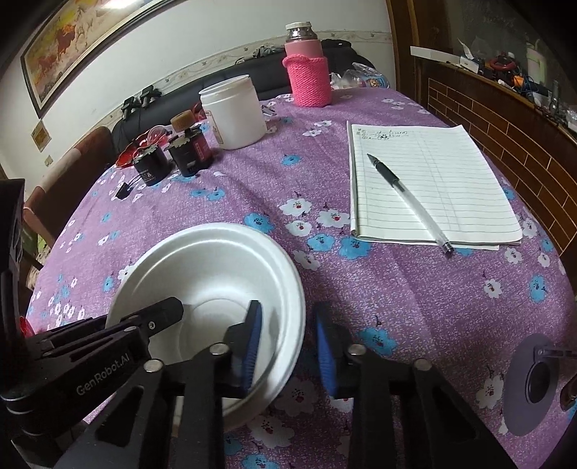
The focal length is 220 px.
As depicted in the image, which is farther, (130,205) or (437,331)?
(130,205)

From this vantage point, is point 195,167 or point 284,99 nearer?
point 195,167

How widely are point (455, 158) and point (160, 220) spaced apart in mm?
357

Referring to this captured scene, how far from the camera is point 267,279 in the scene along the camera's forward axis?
12.7cm

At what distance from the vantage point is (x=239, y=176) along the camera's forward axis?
251mm

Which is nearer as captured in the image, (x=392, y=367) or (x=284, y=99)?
(x=392, y=367)

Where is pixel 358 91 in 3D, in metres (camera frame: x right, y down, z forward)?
(0.173, -0.369, 0.403)

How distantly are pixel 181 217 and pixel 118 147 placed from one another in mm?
1573

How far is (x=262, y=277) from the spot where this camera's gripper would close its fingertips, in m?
0.024

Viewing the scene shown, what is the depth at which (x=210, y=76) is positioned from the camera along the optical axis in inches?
40.75

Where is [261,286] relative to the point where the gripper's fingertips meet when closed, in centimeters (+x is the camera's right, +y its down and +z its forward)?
(-1.6, -1.3, 0.6)

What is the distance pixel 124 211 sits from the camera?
0.295 m

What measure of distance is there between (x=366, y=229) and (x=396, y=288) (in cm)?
5.4

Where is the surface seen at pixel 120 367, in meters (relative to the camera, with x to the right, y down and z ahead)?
(-0.066, 0.048, 0.061)

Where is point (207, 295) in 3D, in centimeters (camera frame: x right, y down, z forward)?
(-5.8, 3.5, 15.7)

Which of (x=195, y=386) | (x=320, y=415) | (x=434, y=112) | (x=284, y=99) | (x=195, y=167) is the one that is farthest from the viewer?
(x=434, y=112)

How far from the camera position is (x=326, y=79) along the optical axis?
0.326 metres

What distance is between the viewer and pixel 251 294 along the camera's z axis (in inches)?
5.67

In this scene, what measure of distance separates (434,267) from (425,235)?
0.093 feet

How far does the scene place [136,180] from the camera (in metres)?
0.364

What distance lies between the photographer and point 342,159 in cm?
23.5

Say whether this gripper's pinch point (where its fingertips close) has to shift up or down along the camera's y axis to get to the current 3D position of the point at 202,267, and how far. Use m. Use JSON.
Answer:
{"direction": "up", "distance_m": 0.023}

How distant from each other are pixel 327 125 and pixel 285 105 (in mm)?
163

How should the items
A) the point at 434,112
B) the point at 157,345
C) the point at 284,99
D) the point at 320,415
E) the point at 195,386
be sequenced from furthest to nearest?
1. the point at 434,112
2. the point at 284,99
3. the point at 157,345
4. the point at 320,415
5. the point at 195,386

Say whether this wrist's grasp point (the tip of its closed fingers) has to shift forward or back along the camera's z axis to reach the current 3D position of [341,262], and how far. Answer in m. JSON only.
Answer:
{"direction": "forward", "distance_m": 0.027}

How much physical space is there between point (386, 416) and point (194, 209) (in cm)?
24.8

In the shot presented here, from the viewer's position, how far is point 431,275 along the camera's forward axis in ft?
0.437
